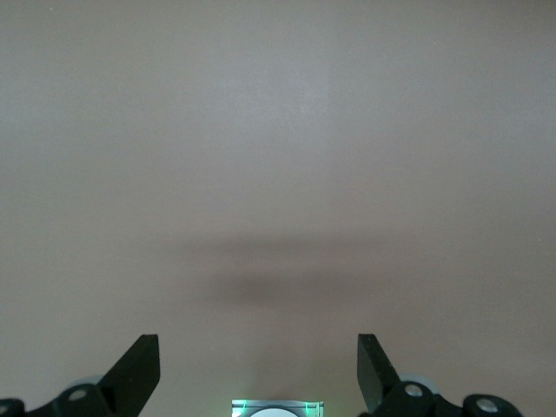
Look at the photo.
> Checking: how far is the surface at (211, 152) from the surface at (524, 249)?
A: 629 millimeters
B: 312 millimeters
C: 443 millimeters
A
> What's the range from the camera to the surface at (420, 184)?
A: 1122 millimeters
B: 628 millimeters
B
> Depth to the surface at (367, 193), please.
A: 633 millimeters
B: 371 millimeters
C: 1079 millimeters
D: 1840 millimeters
A
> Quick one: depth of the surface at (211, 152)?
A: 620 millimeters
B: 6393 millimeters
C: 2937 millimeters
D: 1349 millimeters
A
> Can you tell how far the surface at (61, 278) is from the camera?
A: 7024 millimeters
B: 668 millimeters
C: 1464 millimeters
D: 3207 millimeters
B
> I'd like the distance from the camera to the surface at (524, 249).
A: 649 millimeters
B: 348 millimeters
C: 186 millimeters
A
